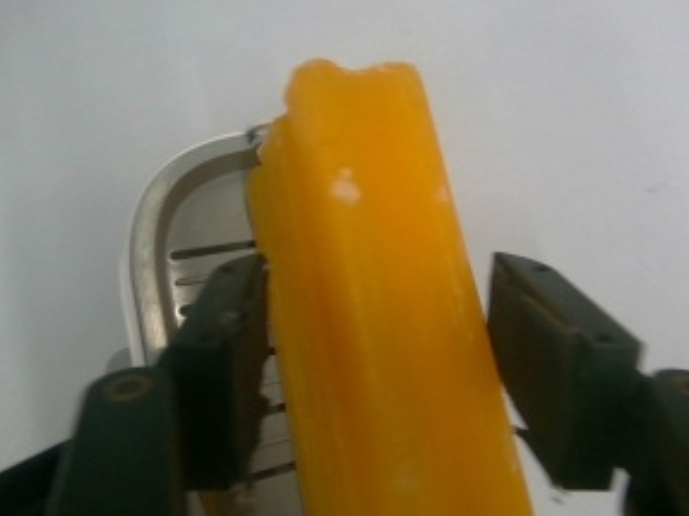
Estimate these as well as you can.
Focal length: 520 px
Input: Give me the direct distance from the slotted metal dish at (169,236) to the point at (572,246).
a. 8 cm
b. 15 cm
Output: b. 15 cm
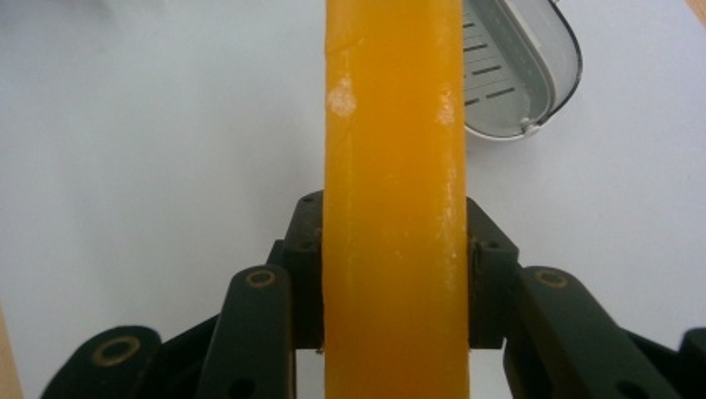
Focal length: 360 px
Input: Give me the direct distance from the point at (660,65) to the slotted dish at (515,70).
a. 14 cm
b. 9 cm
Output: a. 14 cm
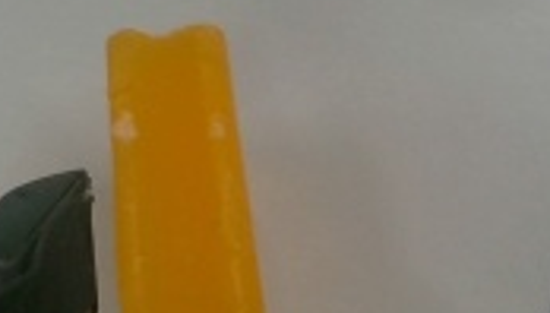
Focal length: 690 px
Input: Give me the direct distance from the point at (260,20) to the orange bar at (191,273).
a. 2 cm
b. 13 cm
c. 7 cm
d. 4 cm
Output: b. 13 cm
